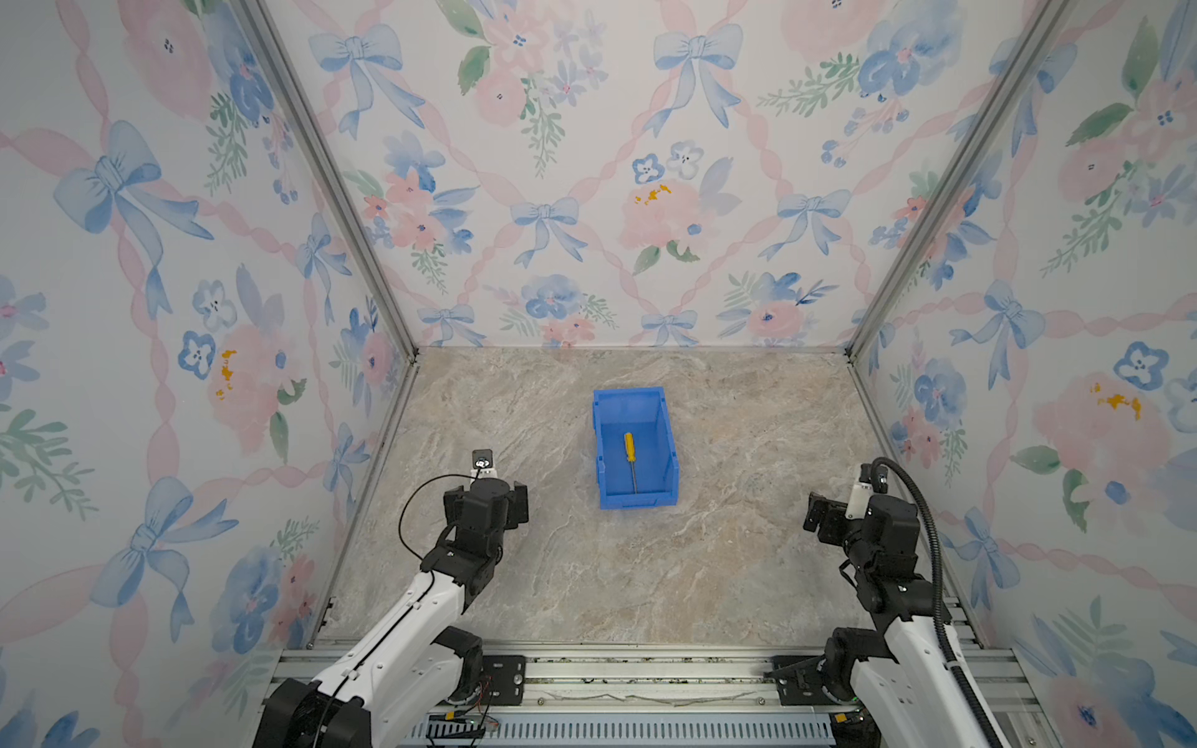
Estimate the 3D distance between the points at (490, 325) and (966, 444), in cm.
107.2
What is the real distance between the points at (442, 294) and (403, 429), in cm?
33.6
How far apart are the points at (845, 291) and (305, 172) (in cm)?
116.8
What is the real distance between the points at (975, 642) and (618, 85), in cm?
115.4
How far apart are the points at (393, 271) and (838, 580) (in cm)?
113.5
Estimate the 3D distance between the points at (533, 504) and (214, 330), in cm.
59.0
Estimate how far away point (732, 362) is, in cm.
120.5
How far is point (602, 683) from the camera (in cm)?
76.8
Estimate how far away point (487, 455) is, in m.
0.757
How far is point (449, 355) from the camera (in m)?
1.217
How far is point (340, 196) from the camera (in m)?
0.905
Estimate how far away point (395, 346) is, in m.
1.205
